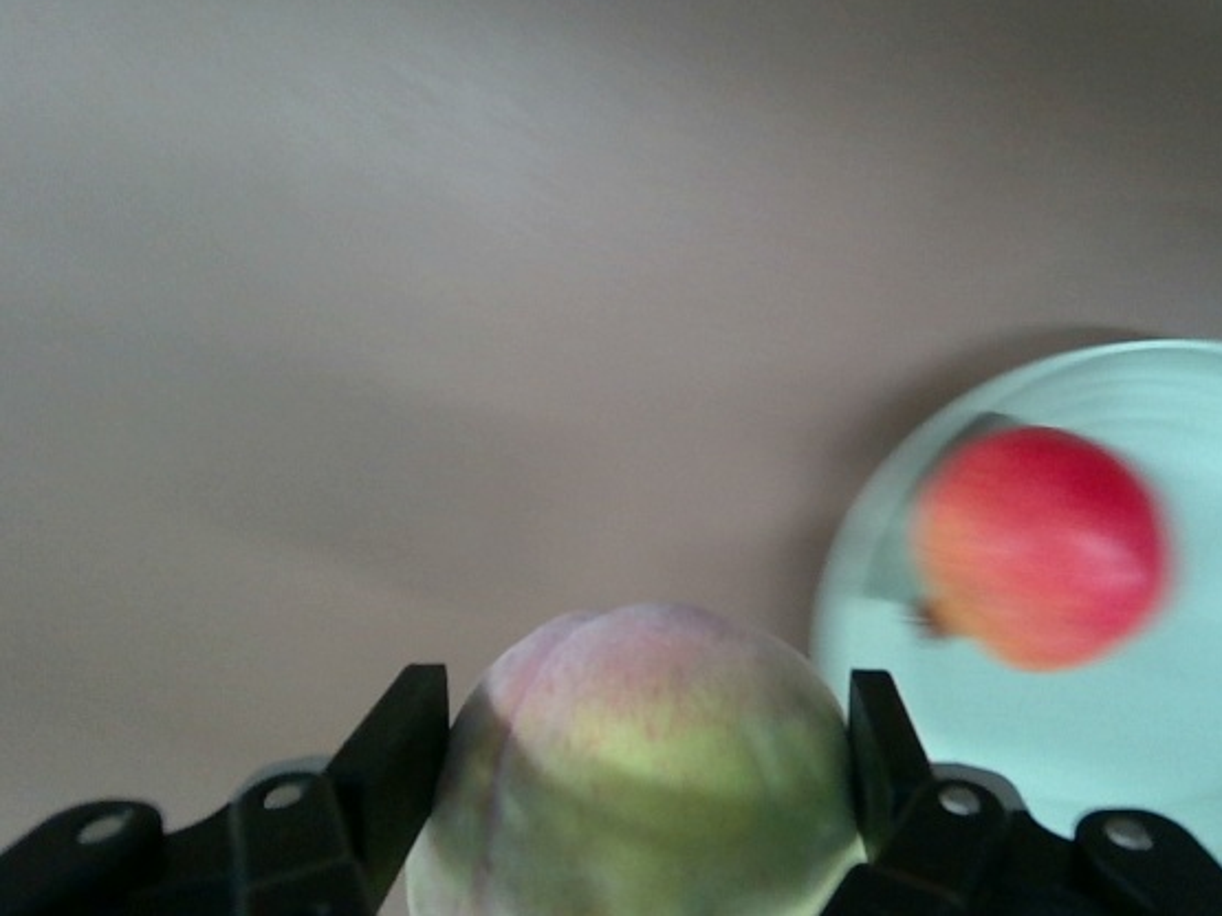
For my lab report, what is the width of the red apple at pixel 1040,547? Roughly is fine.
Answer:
8 cm, roughly.
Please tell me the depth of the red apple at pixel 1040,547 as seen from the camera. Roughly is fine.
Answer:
26 cm or so.
